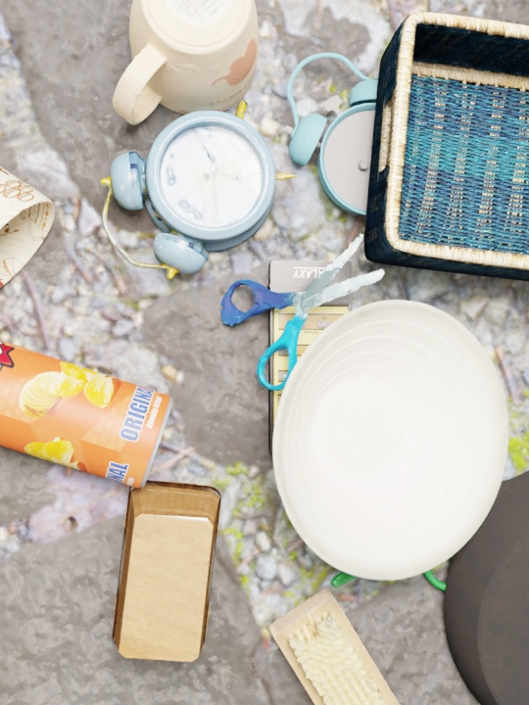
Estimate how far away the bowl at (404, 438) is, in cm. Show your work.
Opposite edges: (392, 299), (392, 580)
Actual span across the view ≈ 18.4 cm
Apparent span = 580 - 299 = 281 px
Focal length ≈ 900 px
Distance from the camera = focal length * actual span / apparent span = 900 * 18.4 / 281 = 58.9 cm
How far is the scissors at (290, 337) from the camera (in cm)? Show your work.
Opposite edges: (222, 321), (363, 237)
Actual span across the view ≈ 10.5 cm
Apparent span = sqrt((363 - 222)^2 + (321 - 237)^2) = 164 px
Distance from the camera = focal length * actual span / apparent span = 900 * 10.5 / 164 = 57.6 cm
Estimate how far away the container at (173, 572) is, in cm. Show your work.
Opposite edges: (175, 483), (156, 660)
Actual span across the view ≈ 11.5 cm
Apparent span = sqrt((175 - 156)^2 + (660 - 483)^2) = 178 px
Distance from the camera = focal length * actual span / apparent span = 900 * 11.5 / 178 = 58.1 cm
